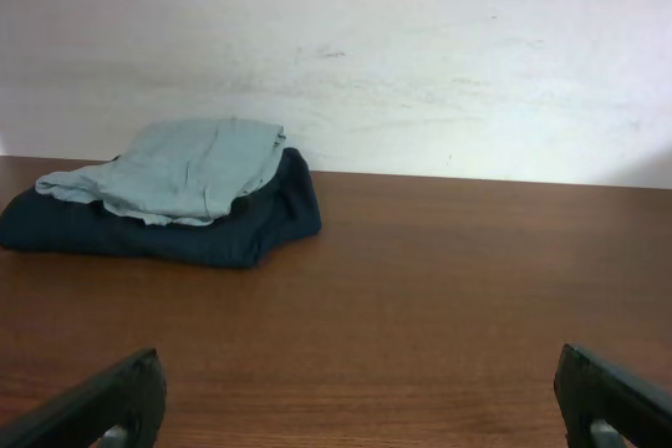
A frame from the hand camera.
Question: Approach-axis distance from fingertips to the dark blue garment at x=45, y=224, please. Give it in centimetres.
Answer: Along where the gripper points, the separation between its tips and the dark blue garment at x=45, y=224 is 28.3 centimetres.

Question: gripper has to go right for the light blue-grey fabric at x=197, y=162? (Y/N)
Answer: N

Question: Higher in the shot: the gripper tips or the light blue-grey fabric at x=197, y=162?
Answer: In the shot, the light blue-grey fabric at x=197, y=162 appears higher than the gripper tips.

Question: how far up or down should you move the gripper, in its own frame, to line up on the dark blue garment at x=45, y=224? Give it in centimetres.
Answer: The up/down offset of the dark blue garment at x=45, y=224 from the tool axis, in gripper coordinates, is 10.2 centimetres down.

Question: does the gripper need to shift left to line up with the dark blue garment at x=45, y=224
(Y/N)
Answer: Y

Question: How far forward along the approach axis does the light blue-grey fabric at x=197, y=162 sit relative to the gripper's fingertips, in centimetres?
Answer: Along the tool axis, the light blue-grey fabric at x=197, y=162 sits beyond the tool tip by 34.8 centimetres.

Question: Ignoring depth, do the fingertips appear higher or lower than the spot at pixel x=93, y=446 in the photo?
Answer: In the photo, the fingertips appear higher than the spot at pixel x=93, y=446.

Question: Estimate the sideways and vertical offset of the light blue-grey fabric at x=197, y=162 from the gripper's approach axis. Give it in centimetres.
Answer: The alignment correction needed for the light blue-grey fabric at x=197, y=162 in the gripper's own frame is 17.9 centimetres left and 5.9 centimetres down.

